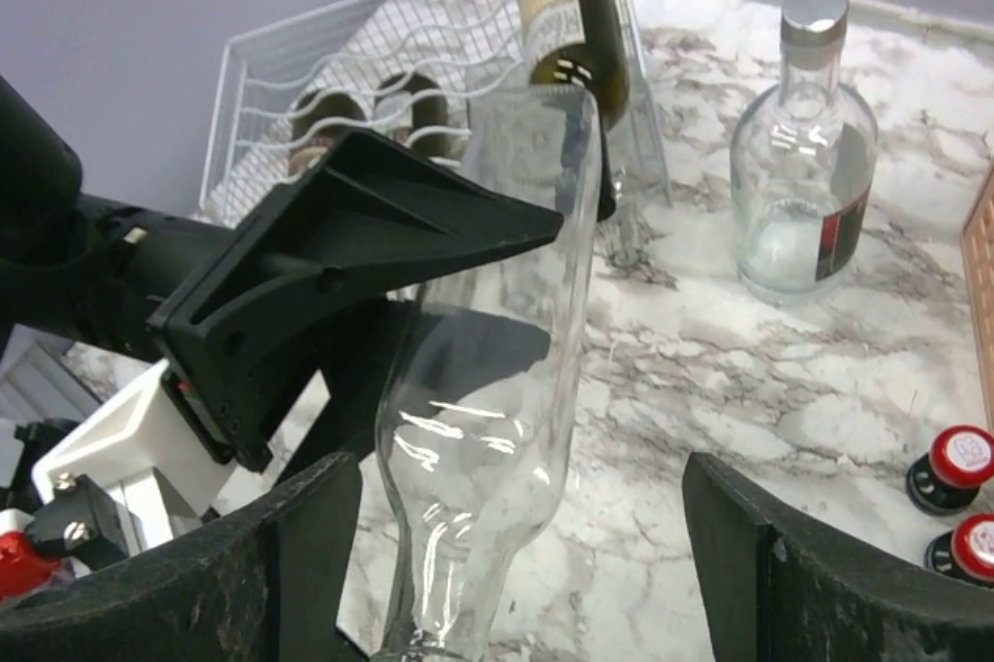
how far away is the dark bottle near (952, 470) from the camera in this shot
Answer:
Roughly 0.389 meters.
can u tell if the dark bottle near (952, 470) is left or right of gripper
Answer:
Right.
